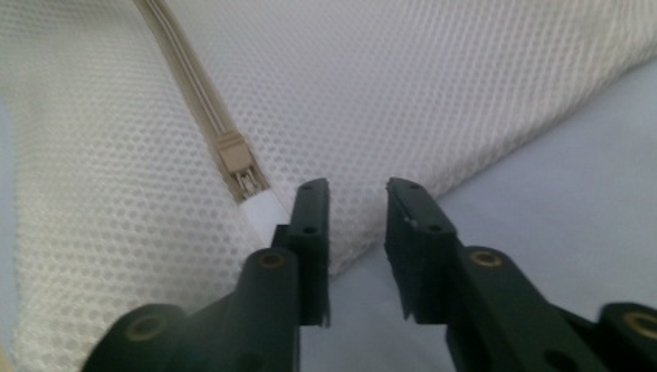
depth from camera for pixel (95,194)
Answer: Maybe 0.111 metres.
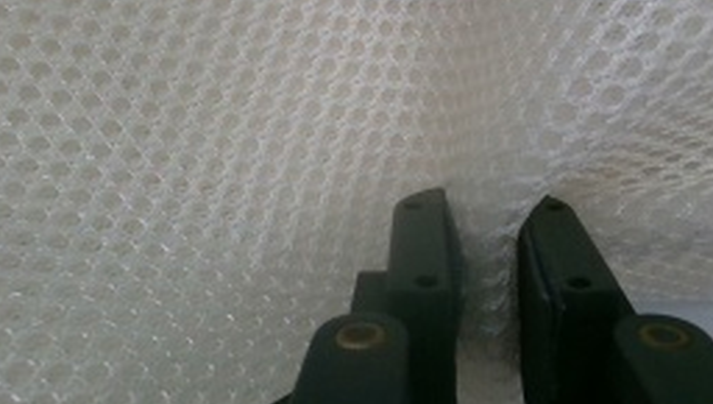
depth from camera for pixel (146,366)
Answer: Maybe 0.110 metres.
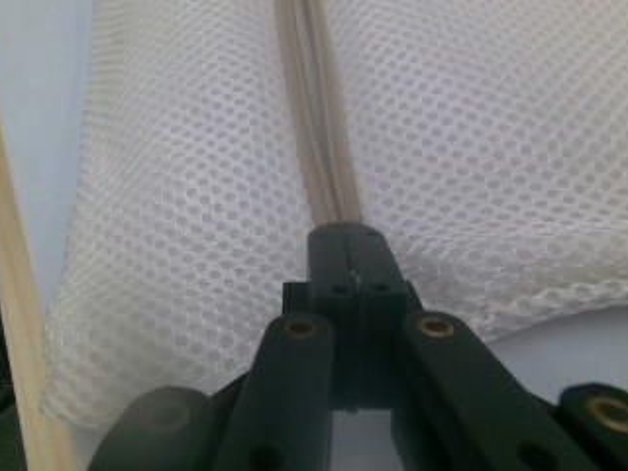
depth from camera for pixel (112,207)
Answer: Maybe 0.112 metres.
